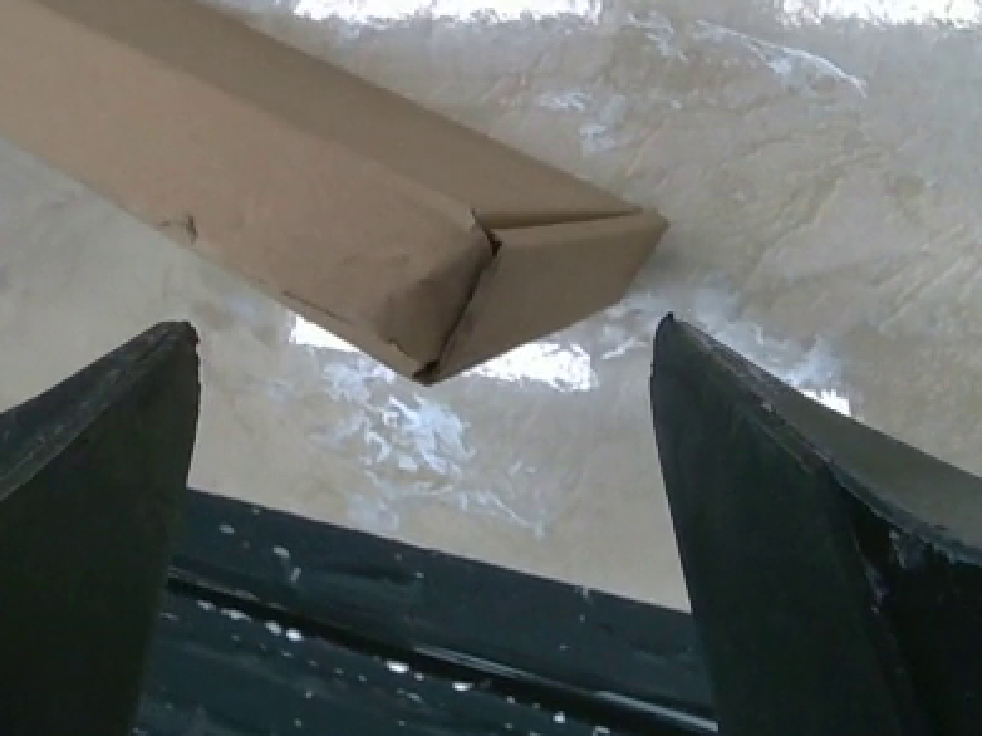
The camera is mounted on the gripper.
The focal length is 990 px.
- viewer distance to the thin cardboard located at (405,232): 0.175 m
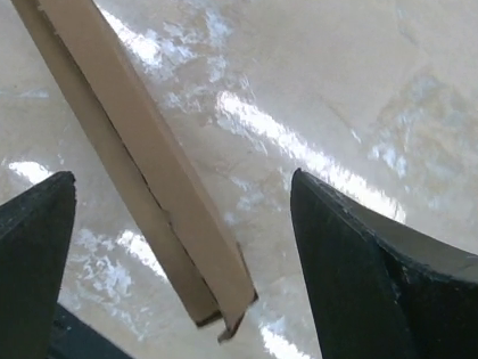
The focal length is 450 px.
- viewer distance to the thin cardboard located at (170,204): 0.195 m
